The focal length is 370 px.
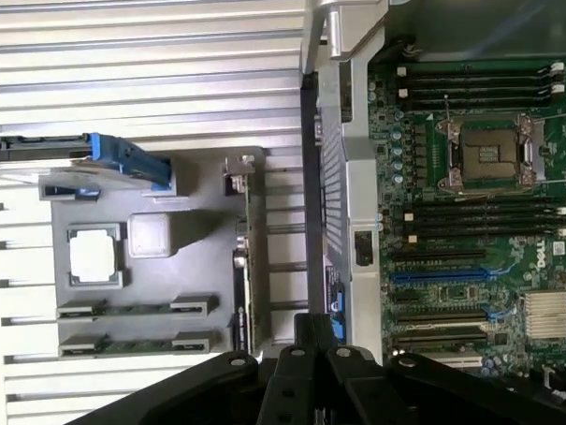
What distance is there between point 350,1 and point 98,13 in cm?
30.1

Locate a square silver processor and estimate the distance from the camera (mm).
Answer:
[92, 256], 358 mm

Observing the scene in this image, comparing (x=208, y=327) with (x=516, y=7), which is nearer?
(x=516, y=7)

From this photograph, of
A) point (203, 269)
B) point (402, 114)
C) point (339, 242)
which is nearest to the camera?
point (339, 242)

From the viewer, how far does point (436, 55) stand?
0.343m

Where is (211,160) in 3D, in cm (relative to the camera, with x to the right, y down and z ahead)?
(-7.2, -5.2, 37.2)

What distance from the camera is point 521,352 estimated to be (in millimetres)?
359

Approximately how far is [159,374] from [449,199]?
0.342 meters

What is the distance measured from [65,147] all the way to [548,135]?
16.30 inches

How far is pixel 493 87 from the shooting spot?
1.153 feet

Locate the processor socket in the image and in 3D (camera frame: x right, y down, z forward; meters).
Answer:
(482, 147), at (0.193, -0.063, 0.353)

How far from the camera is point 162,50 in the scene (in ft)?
1.243

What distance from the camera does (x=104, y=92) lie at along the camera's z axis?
0.380m

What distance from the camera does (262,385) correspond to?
0.098m

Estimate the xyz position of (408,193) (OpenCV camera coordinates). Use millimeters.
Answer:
(122, -19, 356)

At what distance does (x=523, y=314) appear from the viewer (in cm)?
35.7

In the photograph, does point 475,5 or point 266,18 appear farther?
point 266,18

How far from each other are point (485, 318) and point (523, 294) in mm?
47

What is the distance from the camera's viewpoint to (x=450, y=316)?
0.355 metres

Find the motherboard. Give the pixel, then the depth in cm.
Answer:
(472,218), 35.5 cm
